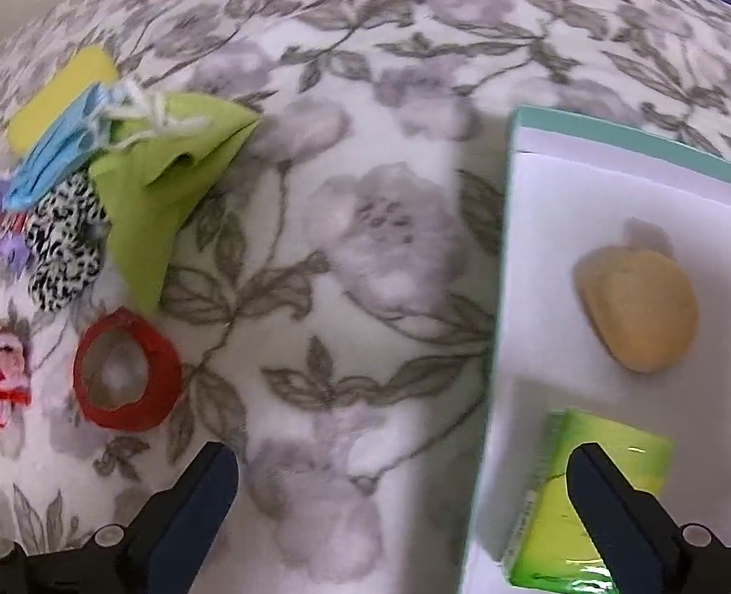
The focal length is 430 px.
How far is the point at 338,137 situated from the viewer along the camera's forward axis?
20.3cm

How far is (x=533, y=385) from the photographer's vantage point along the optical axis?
0.493 feet

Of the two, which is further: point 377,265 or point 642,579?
point 377,265

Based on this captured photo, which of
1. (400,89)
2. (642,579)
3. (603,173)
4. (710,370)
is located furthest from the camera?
(400,89)

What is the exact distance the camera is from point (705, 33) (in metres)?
0.211

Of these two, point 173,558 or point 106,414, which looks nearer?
point 173,558

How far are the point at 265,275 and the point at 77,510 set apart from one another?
155 mm

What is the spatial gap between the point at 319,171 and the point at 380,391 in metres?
0.107

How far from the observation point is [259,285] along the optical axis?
0.595 feet

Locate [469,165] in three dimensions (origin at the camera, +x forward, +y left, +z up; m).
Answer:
(0.188, -0.047, 0.062)

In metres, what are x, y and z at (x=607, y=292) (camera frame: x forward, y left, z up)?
(0.145, -0.093, 0.003)

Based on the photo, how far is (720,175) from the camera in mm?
150

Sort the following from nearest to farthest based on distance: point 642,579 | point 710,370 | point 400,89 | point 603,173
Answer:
point 642,579 < point 710,370 < point 603,173 < point 400,89

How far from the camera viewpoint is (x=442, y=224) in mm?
180

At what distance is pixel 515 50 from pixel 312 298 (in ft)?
0.619

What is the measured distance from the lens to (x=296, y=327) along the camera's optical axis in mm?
173

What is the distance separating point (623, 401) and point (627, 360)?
18 millimetres

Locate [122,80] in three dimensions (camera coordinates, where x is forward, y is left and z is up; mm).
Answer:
(163, 119, 107)

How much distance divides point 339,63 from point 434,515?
23.6 centimetres

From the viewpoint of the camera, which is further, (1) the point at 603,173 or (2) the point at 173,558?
(1) the point at 603,173

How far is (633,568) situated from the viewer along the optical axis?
0.060 metres

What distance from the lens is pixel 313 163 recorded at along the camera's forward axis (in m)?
0.199

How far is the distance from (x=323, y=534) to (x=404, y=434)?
0.167 feet
